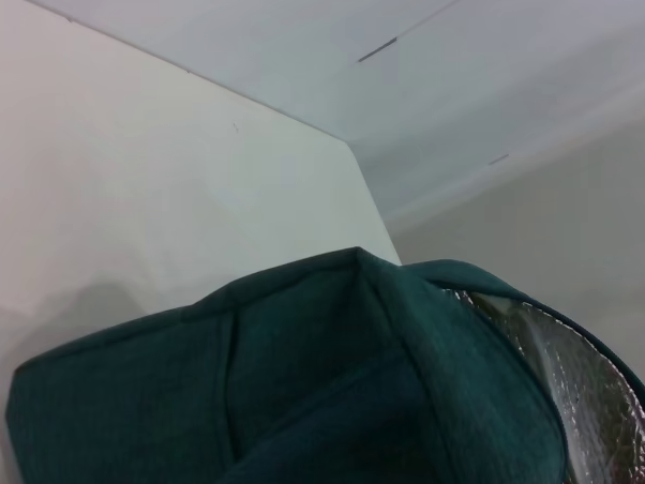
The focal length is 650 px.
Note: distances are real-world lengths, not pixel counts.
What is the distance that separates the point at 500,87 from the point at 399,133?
14.7 centimetres

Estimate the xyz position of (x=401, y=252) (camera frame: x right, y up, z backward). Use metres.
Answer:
(0.198, -0.026, -1.641)

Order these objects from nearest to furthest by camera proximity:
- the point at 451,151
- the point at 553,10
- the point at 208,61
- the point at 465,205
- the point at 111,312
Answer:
the point at 111,312, the point at 208,61, the point at 553,10, the point at 451,151, the point at 465,205

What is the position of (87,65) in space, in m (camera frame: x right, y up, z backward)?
(-0.154, 0.116, -0.432)

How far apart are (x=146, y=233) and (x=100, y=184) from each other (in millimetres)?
41

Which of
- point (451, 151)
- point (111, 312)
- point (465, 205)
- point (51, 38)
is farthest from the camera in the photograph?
point (465, 205)

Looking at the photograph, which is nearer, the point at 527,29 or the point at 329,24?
the point at 329,24

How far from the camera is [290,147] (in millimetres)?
696

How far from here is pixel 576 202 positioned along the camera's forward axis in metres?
1.506

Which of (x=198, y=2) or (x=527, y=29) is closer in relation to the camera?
(x=198, y=2)

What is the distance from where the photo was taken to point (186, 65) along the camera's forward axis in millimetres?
544

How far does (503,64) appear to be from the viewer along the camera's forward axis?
31.76 inches

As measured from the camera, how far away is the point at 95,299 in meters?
0.349

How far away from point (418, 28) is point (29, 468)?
0.518 metres

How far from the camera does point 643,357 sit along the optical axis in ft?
4.903

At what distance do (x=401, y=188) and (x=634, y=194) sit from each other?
593 mm

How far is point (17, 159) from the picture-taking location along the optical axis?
34.2 centimetres

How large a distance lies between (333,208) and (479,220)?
0.917m

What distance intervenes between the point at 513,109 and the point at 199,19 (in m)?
0.648

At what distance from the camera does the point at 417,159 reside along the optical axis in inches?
42.42

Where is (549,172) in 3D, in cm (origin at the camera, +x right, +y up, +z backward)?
(52.4, 16.0, -151.8)

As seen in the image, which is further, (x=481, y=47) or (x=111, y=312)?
(x=481, y=47)

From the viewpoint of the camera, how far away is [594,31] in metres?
0.803
